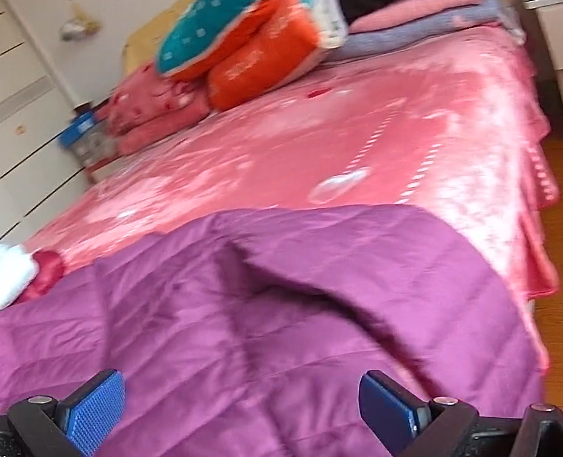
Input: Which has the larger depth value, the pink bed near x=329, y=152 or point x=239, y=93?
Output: point x=239, y=93
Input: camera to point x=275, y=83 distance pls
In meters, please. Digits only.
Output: 1.371
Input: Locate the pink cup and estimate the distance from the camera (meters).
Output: not in this picture
